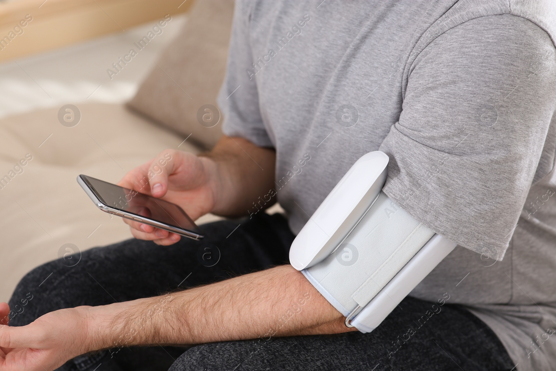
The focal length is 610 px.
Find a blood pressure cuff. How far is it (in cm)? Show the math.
Position in the image: (365, 246)
Opposite edges: (361, 158), (369, 330)
Size in the image = sqrt((369 - 361)**2 + (330 - 158)**2) = 172 px
Actual size ~ 15.8 cm
Depth = focal length * actual size / size in the image = 610 * 15.8 / 172 = 56.0 cm
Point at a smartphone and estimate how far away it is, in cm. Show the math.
Position in the image: (139, 207)
Opposite edges: (77, 182), (203, 236)
Size in the image = sqrt((203 - 77)**2 + (236 - 182)**2) = 137 px
Actual size ~ 14.5 cm
Depth = focal length * actual size / size in the image = 610 * 14.5 / 137 = 64.6 cm
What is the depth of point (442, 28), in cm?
55.2
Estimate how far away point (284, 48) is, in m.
0.713
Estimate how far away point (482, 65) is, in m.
0.518
